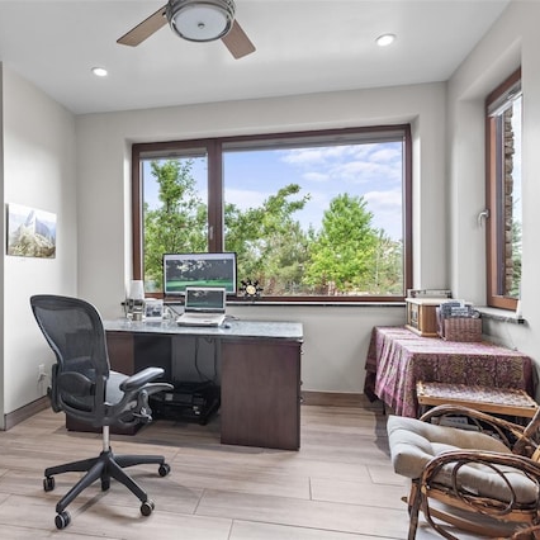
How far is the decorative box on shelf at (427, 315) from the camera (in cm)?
292.6
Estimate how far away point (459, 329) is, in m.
2.738
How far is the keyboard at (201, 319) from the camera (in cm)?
311.8
